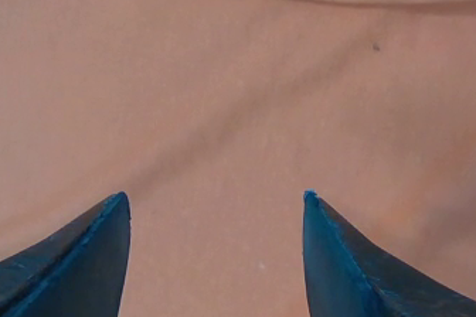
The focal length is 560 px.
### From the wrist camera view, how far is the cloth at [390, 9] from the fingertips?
About 11.3 centimeters

